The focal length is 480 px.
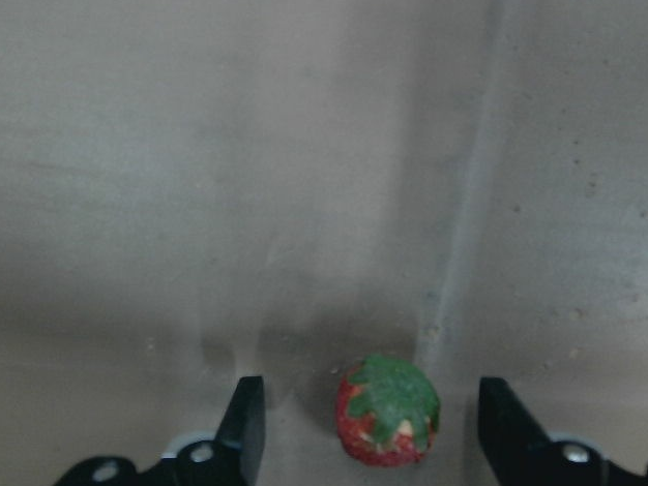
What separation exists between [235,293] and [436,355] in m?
0.07

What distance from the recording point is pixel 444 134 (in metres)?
0.15

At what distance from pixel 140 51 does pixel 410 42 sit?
0.248 ft

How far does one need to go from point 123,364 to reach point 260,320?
43mm

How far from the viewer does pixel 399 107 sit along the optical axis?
143 mm

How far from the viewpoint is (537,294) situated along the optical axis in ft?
0.53

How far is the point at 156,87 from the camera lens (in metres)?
0.13

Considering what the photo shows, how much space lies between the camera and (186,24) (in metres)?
0.13

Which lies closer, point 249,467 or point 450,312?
point 249,467

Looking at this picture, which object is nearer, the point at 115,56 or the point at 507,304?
the point at 115,56

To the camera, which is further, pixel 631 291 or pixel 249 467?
pixel 631 291

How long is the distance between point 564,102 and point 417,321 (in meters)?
0.08

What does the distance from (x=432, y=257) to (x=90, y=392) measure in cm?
11.3

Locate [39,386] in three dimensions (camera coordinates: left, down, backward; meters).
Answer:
(0.084, 0.043, -0.142)

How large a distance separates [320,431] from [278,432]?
14 millimetres

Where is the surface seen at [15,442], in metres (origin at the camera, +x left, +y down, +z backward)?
(0.093, 0.060, -0.144)

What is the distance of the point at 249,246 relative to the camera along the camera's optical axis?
144 millimetres

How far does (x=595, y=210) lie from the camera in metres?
0.16

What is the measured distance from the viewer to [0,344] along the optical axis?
0.452 ft

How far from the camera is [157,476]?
10.8 centimetres

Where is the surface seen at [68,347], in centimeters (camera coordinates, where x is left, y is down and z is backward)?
(7.5, 3.1, -14.1)
